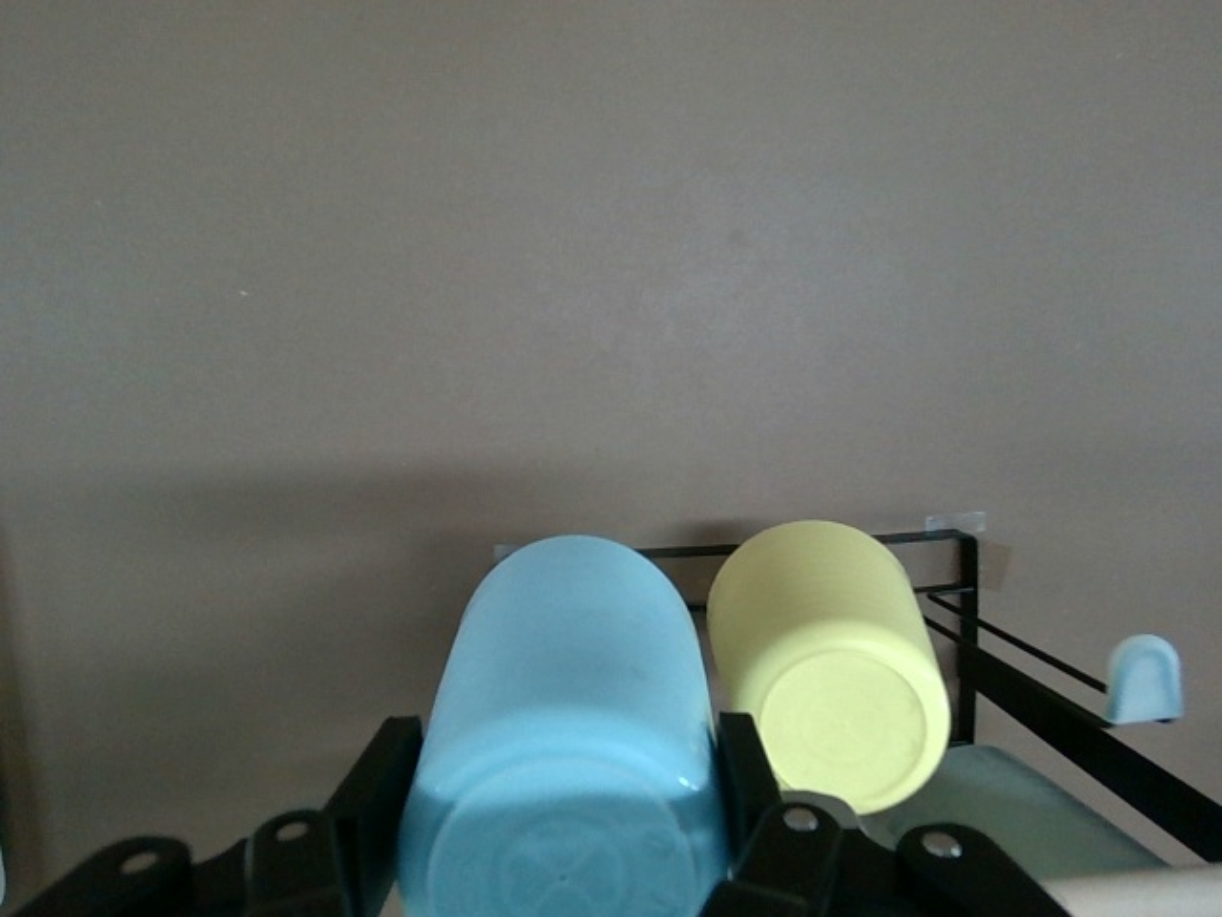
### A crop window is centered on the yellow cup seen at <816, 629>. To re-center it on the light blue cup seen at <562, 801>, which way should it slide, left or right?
left

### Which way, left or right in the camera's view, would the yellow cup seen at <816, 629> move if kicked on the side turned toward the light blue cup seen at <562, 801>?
right

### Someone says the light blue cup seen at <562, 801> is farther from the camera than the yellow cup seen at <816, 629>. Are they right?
no

